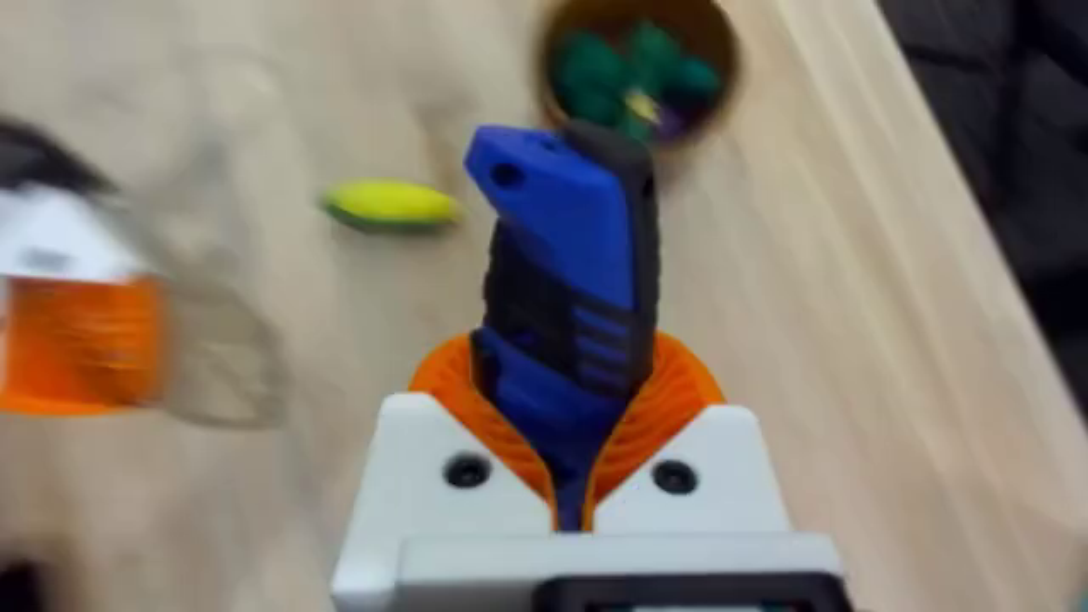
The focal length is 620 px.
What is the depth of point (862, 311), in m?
0.50
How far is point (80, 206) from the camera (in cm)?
27.2
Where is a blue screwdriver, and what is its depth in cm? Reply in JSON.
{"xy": [561, 291], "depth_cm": 14.8}
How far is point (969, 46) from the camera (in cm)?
149.0
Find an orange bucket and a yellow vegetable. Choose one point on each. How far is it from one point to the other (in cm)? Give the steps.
Orange bucket: at (641, 68), depth: about 46.2 cm
Yellow vegetable: at (391, 206), depth: about 43.9 cm
Offset across the image: about 20.8 cm
Depth offset = 46.2 - 43.9 = 2.3 cm
Straight-line distance = sqrt(offset across the image^2 + depth offset^2) = sqrt(20.8^2 + 2.3^2) = 20.9 cm
